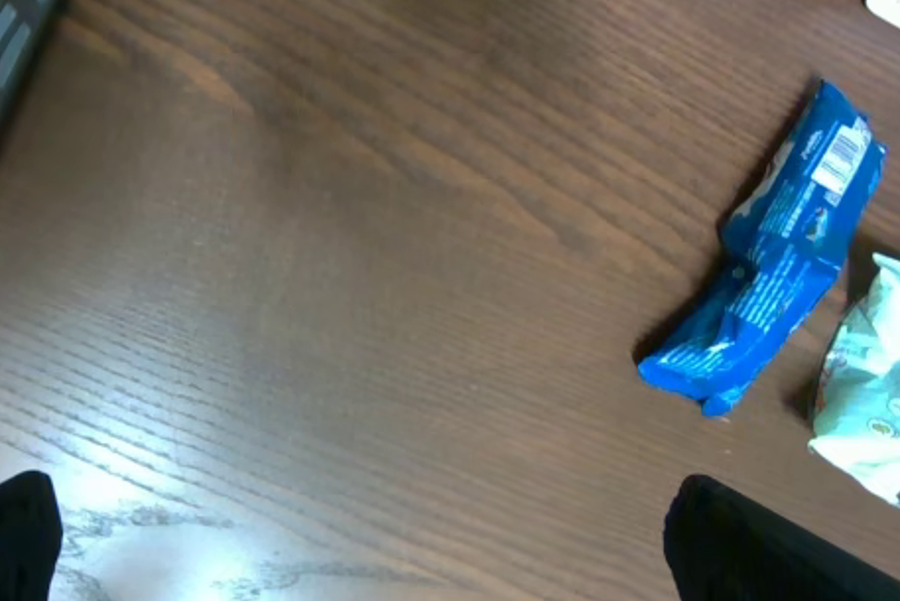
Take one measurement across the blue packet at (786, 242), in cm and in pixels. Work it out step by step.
Physical span ≈ 16.0 cm
Edges: (683, 394), (867, 124)
Span in pixels = √((867 − 683)² + (394 − 124)²) = 327 px
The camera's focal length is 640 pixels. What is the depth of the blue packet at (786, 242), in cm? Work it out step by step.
Distance from the camera = focal length × physical span ÷ span in pixels = 640 × 16.0 ÷ 327 = 31.3 cm
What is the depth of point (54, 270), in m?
0.279
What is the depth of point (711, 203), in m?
0.333
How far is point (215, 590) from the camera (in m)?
0.300
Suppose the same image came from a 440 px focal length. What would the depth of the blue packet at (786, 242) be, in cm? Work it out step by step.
Distance from the camera = focal length × physical span ÷ span in pixels = 440 × 16.0 ÷ 327 = 21.5 cm
